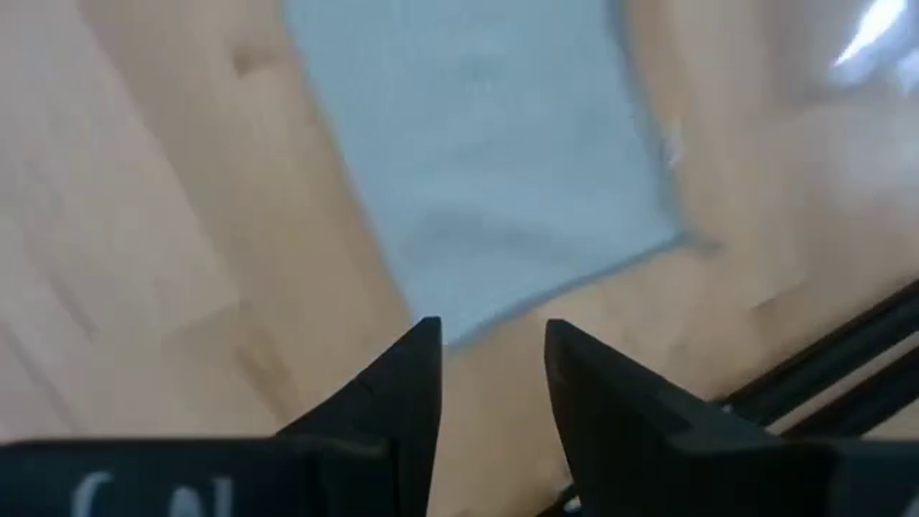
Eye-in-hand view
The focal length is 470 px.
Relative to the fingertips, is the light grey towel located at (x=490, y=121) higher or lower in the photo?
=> The light grey towel located at (x=490, y=121) is higher in the photo.
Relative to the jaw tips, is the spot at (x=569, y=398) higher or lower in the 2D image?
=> In the 2D image, the spot at (x=569, y=398) appears lower than the jaw tips.
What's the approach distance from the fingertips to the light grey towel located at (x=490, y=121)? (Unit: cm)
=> 16.2 cm in the pointing direction.
